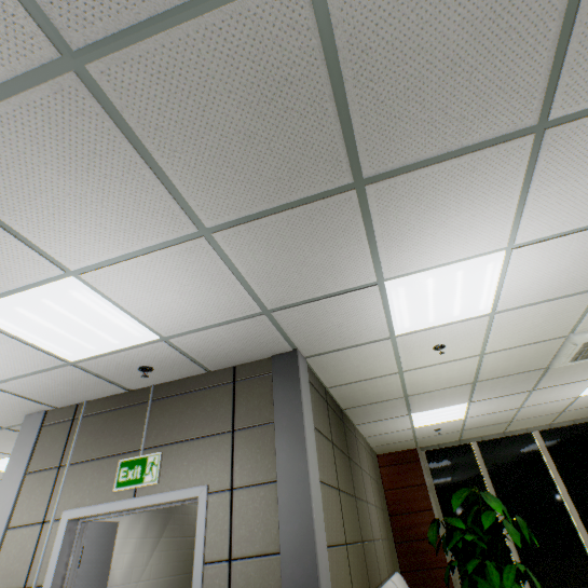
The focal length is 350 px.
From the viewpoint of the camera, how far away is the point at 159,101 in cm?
159

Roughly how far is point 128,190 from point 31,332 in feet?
6.04

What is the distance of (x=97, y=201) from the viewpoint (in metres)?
1.99

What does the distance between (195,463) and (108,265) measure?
2027 millimetres

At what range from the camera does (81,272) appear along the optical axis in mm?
2455

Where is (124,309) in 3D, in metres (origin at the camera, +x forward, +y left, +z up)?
(2.83, 1.33, -0.12)

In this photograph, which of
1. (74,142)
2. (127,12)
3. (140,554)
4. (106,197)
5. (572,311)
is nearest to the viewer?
(127,12)

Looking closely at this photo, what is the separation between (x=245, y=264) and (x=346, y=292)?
893 millimetres

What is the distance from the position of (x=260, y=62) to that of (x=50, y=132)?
103cm

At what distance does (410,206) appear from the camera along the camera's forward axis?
2164 millimetres

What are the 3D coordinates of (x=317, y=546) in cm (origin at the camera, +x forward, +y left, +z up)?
(260, -19, -192)

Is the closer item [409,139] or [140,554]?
[409,139]

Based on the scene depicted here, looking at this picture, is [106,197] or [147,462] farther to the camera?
[147,462]

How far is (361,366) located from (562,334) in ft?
7.78

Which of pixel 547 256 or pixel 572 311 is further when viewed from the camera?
pixel 572 311

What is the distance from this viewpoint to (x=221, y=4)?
4.39 feet

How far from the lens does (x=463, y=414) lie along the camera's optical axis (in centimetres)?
621

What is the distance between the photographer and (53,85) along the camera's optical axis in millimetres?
1519

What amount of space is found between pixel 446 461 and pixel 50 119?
9.23m

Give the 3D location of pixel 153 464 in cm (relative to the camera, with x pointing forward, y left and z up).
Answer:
(341, 134, -165)

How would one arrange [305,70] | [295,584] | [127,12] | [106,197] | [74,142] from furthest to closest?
[295,584], [106,197], [74,142], [305,70], [127,12]

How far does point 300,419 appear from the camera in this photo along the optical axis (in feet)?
10.4

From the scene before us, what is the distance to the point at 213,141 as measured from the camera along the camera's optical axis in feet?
5.75
